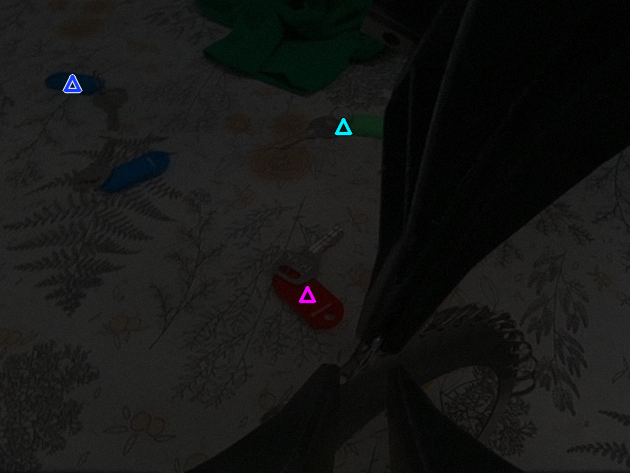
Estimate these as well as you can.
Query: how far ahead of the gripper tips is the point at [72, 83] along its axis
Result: 310 mm
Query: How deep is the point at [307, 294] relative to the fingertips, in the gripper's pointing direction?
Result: 110 mm
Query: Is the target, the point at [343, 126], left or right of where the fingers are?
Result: Left
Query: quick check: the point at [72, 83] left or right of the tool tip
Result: Left
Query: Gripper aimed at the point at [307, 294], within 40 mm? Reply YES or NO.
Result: NO
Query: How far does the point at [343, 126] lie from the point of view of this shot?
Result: 386 mm
